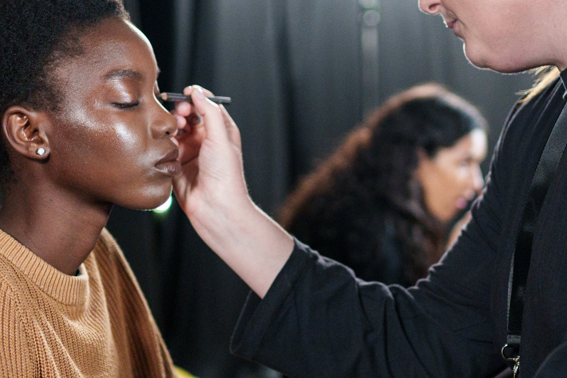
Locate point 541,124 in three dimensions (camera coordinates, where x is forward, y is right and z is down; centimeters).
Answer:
(112, 36, -9)

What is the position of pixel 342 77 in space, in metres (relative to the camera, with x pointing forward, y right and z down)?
(5.12, 0.37, -0.69)

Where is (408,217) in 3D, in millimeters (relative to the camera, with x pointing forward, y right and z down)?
(2718, 414, 95)

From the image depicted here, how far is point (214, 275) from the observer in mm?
4024

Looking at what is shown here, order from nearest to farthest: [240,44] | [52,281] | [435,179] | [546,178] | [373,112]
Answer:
[546,178] < [52,281] < [435,179] < [240,44] < [373,112]

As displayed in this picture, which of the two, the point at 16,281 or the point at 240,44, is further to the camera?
the point at 240,44

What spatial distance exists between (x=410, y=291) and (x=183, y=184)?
0.39 m

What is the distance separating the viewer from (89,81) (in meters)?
1.12

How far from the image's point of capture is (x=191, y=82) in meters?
3.72

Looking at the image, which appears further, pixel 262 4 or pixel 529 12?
pixel 262 4

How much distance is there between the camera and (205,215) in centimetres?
127

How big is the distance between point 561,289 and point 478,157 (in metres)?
2.21

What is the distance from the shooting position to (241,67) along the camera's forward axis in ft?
13.9

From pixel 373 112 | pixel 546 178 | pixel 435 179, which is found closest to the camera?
pixel 546 178

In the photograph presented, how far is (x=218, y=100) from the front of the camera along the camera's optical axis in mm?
1365

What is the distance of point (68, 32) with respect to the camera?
1.12m

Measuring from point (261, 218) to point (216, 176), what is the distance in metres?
0.10

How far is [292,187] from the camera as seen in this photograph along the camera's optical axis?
5095 millimetres

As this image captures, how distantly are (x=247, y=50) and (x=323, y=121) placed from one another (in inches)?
38.1

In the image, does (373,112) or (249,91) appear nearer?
(249,91)

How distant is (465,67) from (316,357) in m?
4.07

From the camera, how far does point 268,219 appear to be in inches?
49.9

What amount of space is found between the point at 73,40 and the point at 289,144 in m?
4.01
